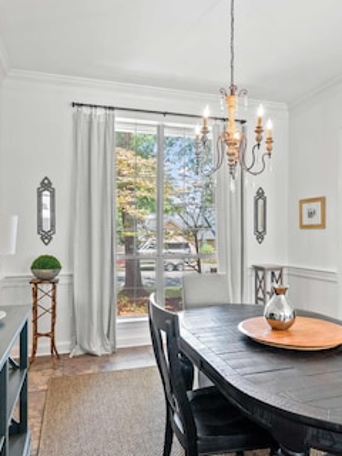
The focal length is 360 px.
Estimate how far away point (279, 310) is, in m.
1.85
